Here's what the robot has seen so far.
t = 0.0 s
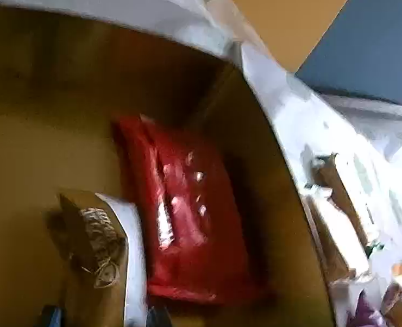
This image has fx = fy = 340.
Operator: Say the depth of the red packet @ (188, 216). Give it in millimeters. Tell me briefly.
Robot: About 157 millimeters from the camera.
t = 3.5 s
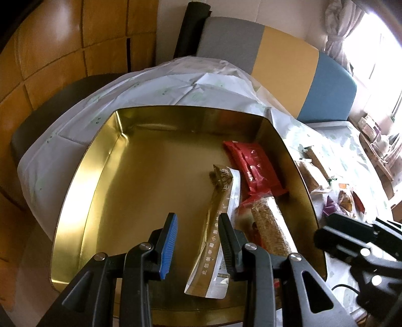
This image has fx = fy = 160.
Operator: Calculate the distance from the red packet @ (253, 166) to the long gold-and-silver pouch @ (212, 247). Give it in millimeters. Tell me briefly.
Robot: My estimate is 130 millimeters.
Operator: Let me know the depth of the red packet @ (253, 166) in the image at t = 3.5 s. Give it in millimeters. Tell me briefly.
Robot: About 214 millimeters from the camera.
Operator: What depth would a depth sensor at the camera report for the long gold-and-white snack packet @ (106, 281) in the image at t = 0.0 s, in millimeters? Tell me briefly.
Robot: 106 millimeters.
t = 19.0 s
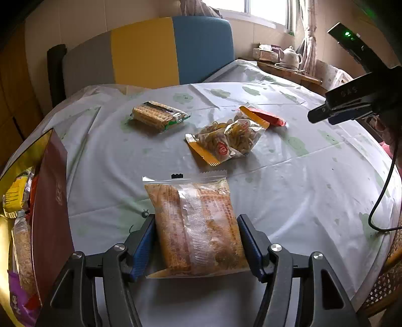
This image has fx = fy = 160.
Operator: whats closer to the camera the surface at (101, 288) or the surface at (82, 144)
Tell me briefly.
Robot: Closer: the surface at (101, 288)
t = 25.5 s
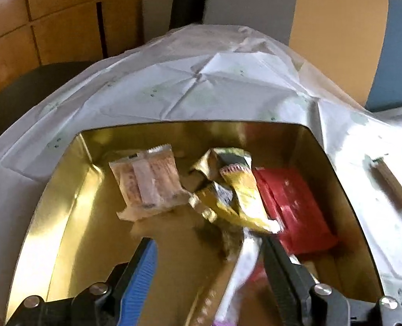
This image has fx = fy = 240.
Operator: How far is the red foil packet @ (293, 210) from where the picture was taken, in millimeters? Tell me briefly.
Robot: Somewhere near 212 millimeters.
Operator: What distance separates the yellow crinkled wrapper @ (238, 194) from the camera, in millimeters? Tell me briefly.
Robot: Roughly 194 millimeters.
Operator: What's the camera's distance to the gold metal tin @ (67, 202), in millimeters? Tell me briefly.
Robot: That's 230 millimeters.
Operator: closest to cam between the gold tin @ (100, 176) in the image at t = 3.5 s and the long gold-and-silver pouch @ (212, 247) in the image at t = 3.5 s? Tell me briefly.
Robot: The long gold-and-silver pouch sits closer.
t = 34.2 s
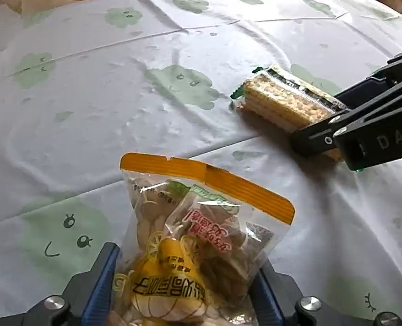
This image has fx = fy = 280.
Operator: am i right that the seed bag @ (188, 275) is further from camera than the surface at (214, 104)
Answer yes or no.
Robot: No.
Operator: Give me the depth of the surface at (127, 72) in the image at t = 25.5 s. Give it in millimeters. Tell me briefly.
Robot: Looks like 482 millimeters.
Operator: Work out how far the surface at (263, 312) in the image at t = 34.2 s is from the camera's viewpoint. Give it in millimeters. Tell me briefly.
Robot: About 83 millimeters.
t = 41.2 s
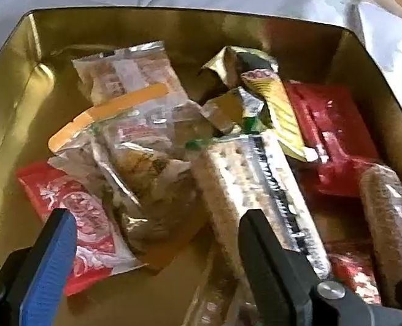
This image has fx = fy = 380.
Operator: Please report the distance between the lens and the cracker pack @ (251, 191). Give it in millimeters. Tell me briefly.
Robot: The cracker pack @ (251, 191) sits about 189 millimeters away.
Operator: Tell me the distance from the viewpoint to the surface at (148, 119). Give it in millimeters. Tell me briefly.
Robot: 225 millimeters from the camera.
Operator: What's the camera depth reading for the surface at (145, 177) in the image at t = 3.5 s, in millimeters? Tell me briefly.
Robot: It's about 208 millimeters away.
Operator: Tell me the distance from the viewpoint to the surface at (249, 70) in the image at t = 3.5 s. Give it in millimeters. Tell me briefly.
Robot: The surface at (249, 70) in the image at t = 3.5 s sits about 739 millimeters away.
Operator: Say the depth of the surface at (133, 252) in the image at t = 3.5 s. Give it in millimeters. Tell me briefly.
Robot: That's 72 millimeters.
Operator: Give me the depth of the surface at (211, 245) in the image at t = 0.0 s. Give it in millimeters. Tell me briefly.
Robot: 155 millimeters or so.
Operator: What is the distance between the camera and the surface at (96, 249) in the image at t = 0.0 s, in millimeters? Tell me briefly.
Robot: Its depth is about 112 millimeters.
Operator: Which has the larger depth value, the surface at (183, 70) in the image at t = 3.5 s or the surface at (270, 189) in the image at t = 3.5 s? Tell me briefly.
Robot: That's the surface at (183, 70) in the image at t = 3.5 s.
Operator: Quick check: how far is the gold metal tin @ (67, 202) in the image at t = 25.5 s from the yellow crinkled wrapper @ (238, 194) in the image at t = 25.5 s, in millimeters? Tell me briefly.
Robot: Around 182 millimeters, point to point.
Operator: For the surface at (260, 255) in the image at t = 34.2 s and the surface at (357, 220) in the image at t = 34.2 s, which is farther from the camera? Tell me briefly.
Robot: The surface at (357, 220) in the image at t = 34.2 s is more distant.
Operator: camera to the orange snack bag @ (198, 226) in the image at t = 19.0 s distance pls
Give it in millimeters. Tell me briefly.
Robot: I'd estimate 93 millimeters.
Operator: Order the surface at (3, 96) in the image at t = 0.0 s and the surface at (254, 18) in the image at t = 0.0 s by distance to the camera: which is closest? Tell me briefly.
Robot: The surface at (3, 96) in the image at t = 0.0 s is nearer.
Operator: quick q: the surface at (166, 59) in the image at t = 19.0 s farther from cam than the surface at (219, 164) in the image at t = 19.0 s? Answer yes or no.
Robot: Yes.
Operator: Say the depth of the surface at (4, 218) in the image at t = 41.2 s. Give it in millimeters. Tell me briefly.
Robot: About 204 millimeters from the camera.
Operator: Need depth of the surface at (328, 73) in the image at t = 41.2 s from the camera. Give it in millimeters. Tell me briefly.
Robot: I'd say 317 millimeters.
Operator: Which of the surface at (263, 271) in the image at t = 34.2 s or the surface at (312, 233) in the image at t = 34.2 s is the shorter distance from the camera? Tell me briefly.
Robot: the surface at (263, 271) in the image at t = 34.2 s
